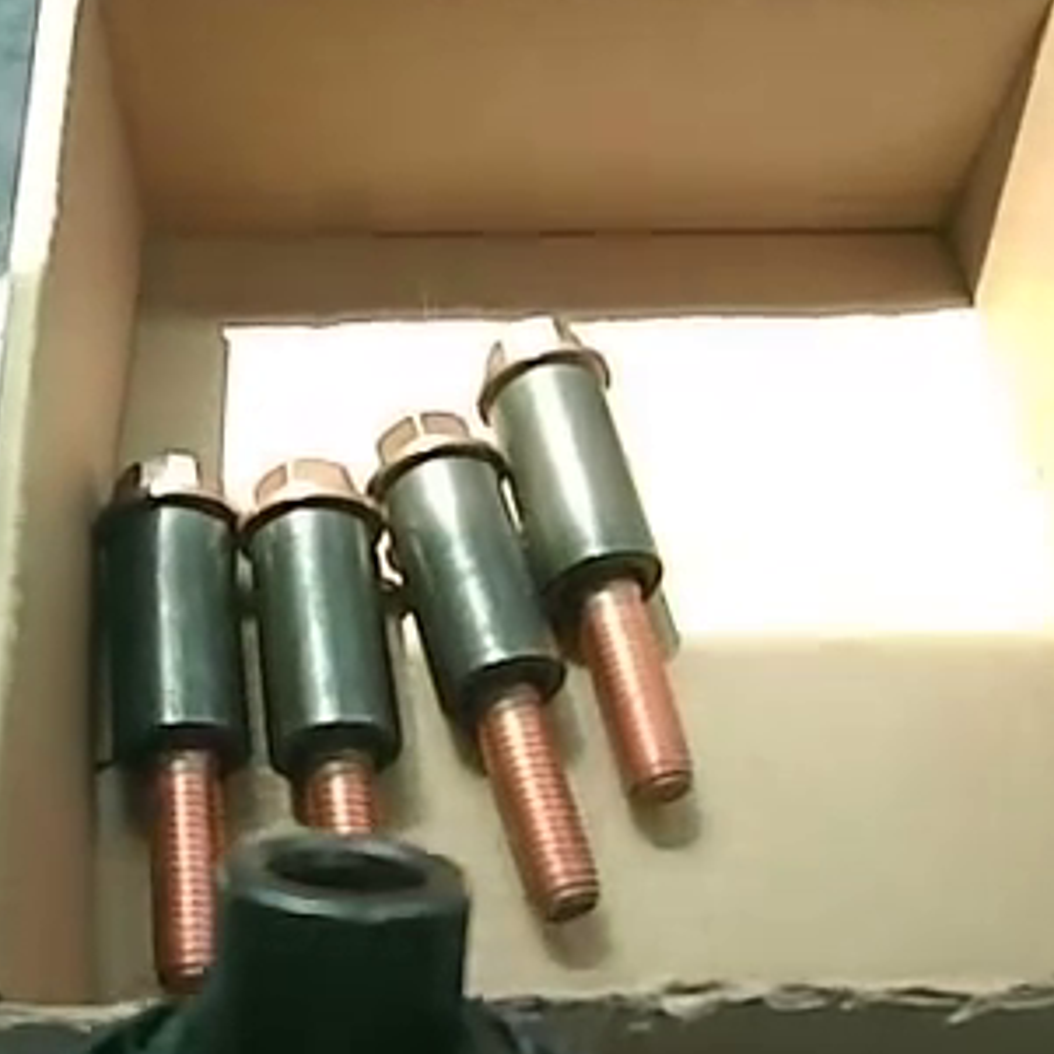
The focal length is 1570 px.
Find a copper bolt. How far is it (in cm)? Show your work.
Position in the image: (530, 786)
Endpoints: (501, 696), (573, 916)
Apparent size = √((573 − 501)² + (916 − 696)²) = 231 px
True size ≈ 3.1 cm
Distance from the camera = focal length × true size ÷ apparent size = 1570 × 3.1 ÷ 231 = 21.1 cm
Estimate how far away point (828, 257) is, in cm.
26.7
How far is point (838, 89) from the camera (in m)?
0.245
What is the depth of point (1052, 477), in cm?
24.0
